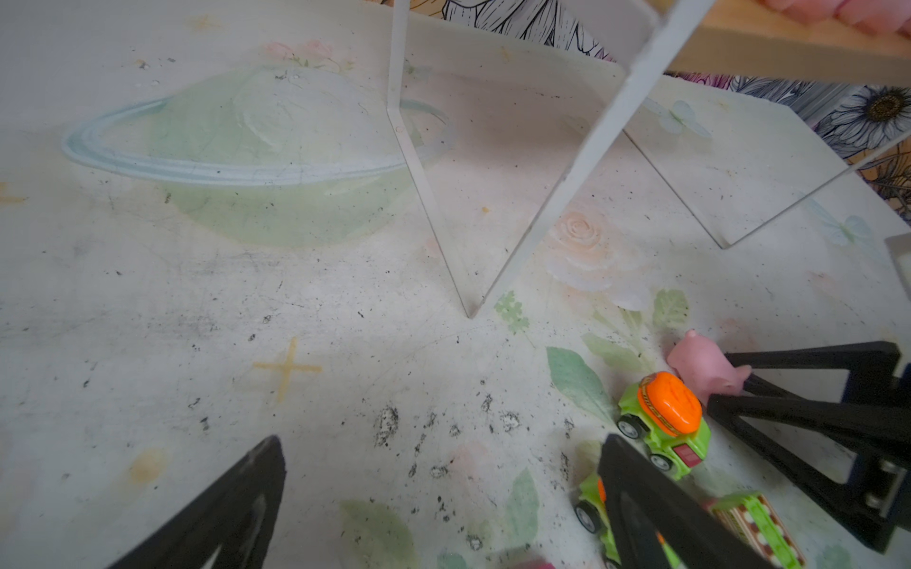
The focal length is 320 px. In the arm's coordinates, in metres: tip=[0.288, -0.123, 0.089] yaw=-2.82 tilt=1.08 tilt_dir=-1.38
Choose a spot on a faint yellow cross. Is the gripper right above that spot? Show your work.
Faint yellow cross: pixel (289, 366)
Going straight down, the gripper lands at: (403, 478)
Offset right in the picture ≈ -0.064 m
Offset up in the picture ≈ 0.048 m
Picture right, in the arm's axes = (cos(yaw), sin(yaw)) = (cos(-2.82), sin(-2.82)) = (-0.949, -0.316)
Picture up, in the arm's axes = (-sin(yaw), cos(yaw)) = (0.316, -0.949)
Move = offset right × picture right + offset up × picture up = -0.064 × (-0.949, -0.316) + 0.048 × (0.316, -0.949) = (0.076, -0.025) m
New position = tip + move = (0.288, -0.123) + (0.076, -0.025) = (0.364, -0.148) m
Distance to move = √(0.076² + (-0.025)²) = 0.080 m
Lined up (within 0.02 m)? 0.080 ≥ 0.02, so no
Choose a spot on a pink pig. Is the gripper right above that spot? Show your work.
Pink pig: pixel (697, 360)
Going straight down, the gripper lands at: (403, 478)
Offset right in the picture ≈ 0.186 m
Offset up in the picture ≈ 0.060 m
Picture right, in the arm's axes = (cos(yaw), sin(yaw)) = (cos(-2.82), sin(-2.82)) = (-0.949, -0.316)
Picture up, in the arm's axes = (-sin(yaw), cos(yaw)) = (0.316, -0.949)
Move = offset right × picture right + offset up × picture up = 0.186 × (-0.949, -0.316) + 0.060 × (0.316, -0.949) = (-0.158, -0.116) m
New position = tip + move = (0.288, -0.123) + (-0.158, -0.116) = (0.130, -0.239) m
Distance to move = √((-0.158)² + (-0.116)²) = 0.196 m
Lined up (within 0.02 m)? 0.196 ≥ 0.02, so no
